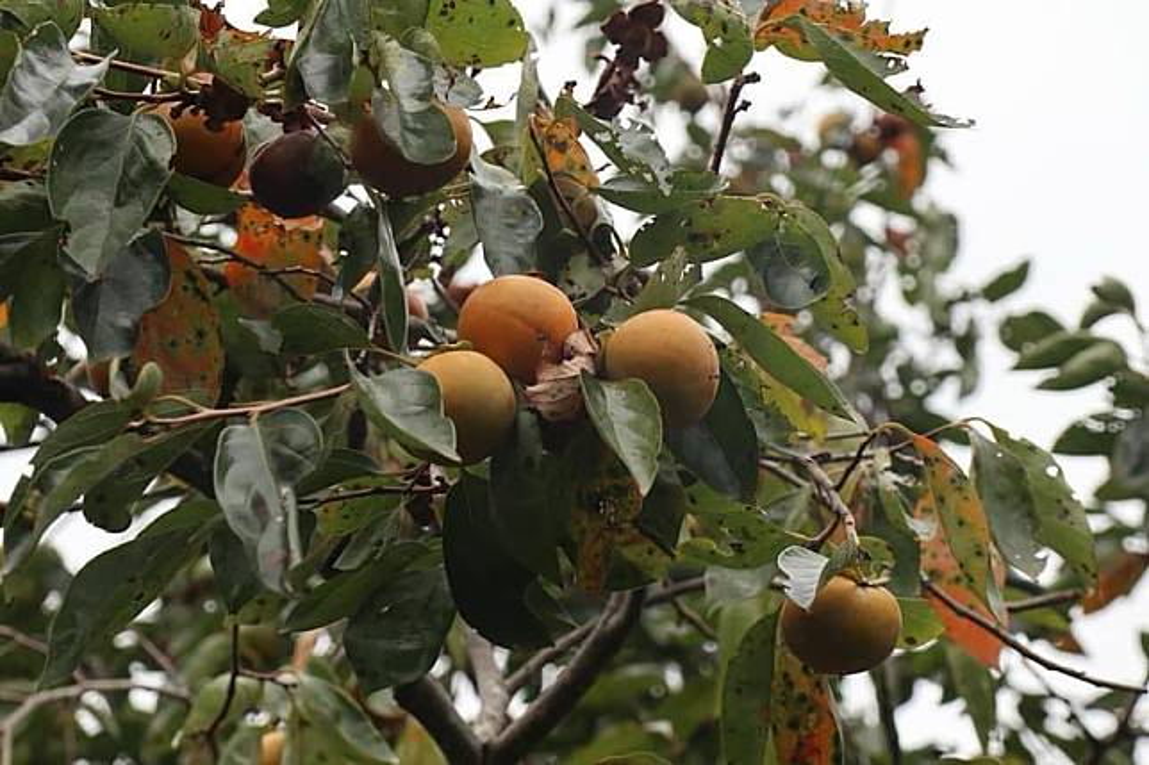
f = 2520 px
Input: How far into the scene is the green leaf at (266, 487), counting from the camera, in meters? Format: JSON
Output: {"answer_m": 0.813}
Input: Of the orange-tinted leaf at (957, 516) and pixel (420, 396), which sits deeper in the scene? Format: JSON
Output: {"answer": "orange-tinted leaf at (957, 516)"}
Input: Quick one: depth of the ripe orange persimmon at (843, 626), in meters? Format: JSON
Output: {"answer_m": 0.939}
Input: What's the depth to pixel (31, 296), in meters? Format: JSON
Output: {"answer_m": 0.953}
Input: Next, the distance between the ripe orange persimmon at (843, 626) and the green leaf at (266, 487). [meters] Format: JSON
Output: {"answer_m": 0.242}
